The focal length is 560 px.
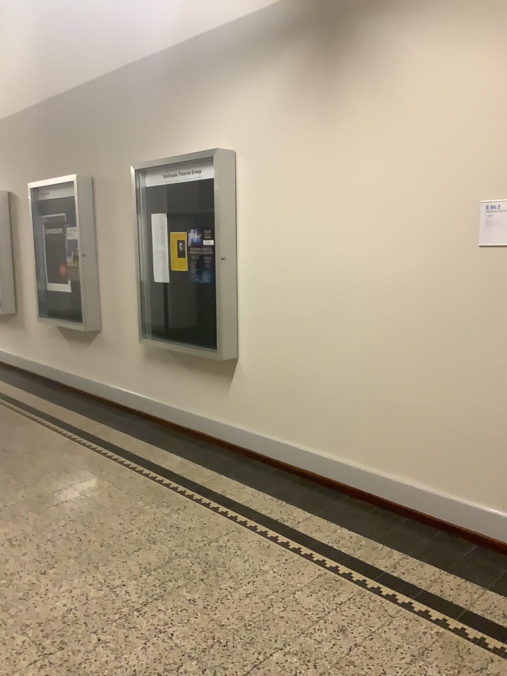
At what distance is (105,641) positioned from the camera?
223 cm

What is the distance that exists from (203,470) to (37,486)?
109 cm

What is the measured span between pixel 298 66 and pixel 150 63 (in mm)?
1676

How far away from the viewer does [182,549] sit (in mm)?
2885

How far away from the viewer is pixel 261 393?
4.03 meters

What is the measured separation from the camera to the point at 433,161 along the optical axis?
2896mm

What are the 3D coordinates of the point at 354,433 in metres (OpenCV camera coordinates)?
(0.63, 0.63, 3.48)

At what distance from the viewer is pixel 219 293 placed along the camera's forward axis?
4.03 metres

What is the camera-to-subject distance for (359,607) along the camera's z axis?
94.7 inches

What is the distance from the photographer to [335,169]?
335cm

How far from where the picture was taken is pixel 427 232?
2973mm

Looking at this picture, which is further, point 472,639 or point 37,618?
point 37,618

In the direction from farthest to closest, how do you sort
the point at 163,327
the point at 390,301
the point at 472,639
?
the point at 163,327, the point at 390,301, the point at 472,639

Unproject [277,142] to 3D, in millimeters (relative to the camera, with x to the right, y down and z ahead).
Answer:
(161, -1219, 3656)

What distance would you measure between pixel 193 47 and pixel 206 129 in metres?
0.63

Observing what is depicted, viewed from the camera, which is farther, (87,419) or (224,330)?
(87,419)

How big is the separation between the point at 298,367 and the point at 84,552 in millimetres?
1704

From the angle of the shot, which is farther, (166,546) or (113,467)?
(113,467)

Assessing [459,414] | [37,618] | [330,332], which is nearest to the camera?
[37,618]

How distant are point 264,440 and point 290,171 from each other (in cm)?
187

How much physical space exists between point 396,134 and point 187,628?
2.60 meters

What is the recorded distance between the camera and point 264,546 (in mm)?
2900

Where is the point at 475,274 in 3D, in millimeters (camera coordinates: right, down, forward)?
(1114, -279, 2816)
